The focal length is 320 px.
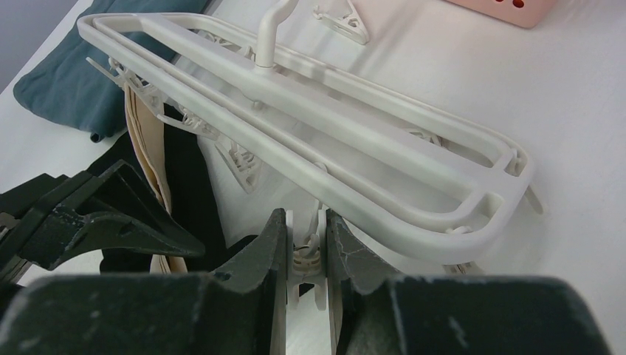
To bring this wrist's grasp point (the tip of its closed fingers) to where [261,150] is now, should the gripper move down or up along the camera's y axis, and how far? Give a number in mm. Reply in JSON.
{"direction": "up", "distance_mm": 30}

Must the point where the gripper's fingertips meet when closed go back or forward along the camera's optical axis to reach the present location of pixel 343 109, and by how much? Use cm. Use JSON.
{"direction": "forward", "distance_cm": 5.0}

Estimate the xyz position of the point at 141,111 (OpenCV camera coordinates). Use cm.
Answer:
(-14.5, -5.8, 27.1)

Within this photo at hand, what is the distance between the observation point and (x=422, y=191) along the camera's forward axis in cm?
18.5

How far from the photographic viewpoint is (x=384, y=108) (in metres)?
0.24

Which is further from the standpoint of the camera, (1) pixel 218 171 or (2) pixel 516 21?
(1) pixel 218 171

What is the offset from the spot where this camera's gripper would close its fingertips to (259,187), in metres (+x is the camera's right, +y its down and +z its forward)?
(-0.044, -0.009, 0.129)

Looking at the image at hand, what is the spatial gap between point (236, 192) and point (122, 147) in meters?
0.16

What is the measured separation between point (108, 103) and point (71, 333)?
38.1 cm

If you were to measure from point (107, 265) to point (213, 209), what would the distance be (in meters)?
0.12

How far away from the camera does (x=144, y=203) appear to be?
0.659 feet

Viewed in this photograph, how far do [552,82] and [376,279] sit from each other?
23.7cm

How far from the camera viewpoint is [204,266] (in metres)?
0.25

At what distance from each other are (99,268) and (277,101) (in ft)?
0.82

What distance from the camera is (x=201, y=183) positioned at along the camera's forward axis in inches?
11.07

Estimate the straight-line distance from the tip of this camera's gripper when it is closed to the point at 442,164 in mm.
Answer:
74

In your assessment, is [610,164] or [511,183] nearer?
[511,183]

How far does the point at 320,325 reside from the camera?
8.82 inches

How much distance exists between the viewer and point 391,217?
0.12 m

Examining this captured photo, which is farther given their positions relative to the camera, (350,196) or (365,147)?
(365,147)

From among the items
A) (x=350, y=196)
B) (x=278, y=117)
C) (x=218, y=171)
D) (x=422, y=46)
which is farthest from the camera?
(x=218, y=171)

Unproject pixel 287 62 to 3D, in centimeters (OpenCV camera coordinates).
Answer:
(-2.1, -10.0, 27.6)

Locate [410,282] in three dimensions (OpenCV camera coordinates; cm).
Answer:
(1.1, 1.1, 3.4)

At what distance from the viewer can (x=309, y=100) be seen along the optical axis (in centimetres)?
20.5

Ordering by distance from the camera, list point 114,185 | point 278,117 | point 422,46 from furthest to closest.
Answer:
point 422,46 → point 278,117 → point 114,185

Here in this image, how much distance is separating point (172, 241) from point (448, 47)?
255 mm

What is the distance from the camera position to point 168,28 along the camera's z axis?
0.26m
